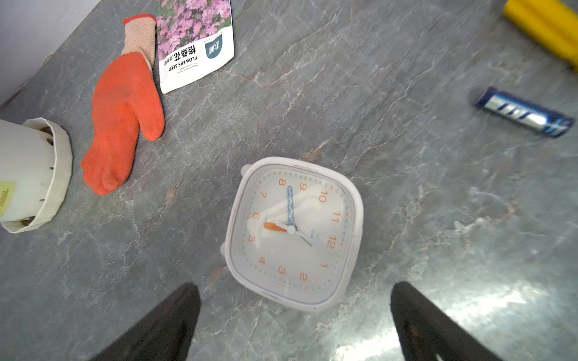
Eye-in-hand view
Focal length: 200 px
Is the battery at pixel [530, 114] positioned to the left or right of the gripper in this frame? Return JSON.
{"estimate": "right"}

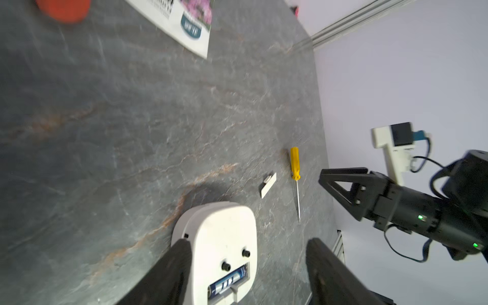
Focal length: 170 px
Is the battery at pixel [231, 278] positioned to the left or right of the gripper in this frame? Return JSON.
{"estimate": "left"}

